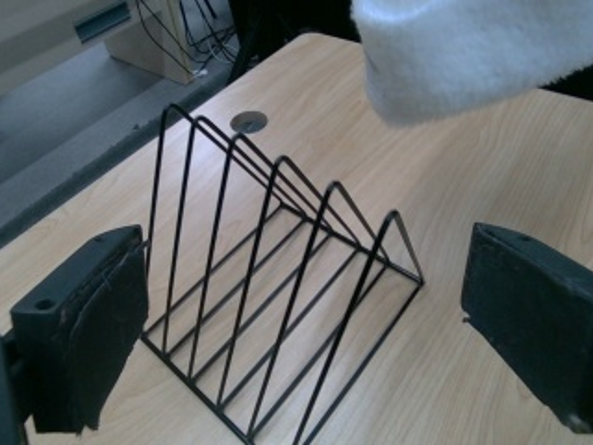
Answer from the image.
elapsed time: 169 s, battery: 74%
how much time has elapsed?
169 seconds have elapsed.
More than 10 centimeters between the camera and pixel column 91, row 406? Write 1 for yes and 0 for no.
0
Report the depth value at the rack seen at column 277, row 279.
about 36.6 centimeters
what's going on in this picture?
a wire rack with triangular dividers sits on a light wood-grain desk between two dark gripper fingers, with something white and fuzzy at the top right and some cables on the floor behind.
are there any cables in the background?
yes, near the top left.
Identify whichever of pixel column 493, row 295 and pixel column 397, row 353 lies farther from the camera.
pixel column 397, row 353
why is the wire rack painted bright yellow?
it's not yellow, the wire rack is black.
